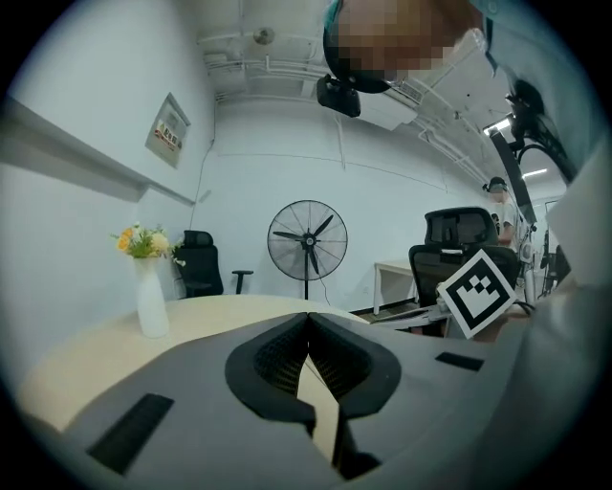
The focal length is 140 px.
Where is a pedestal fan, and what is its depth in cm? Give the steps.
Location: (307, 235)
Opposite edges: (279, 269), (336, 212)
Apparent size = √((336 - 279)² + (269 - 212)²) = 81 px
Physical size ≈ 80.7 cm
Depth = focal length × physical size / apparent size = 140 × 80.7 / 81 = 139.5 cm
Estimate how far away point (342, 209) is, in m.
1.854
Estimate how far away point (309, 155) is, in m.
1.768
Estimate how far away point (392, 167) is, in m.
2.027
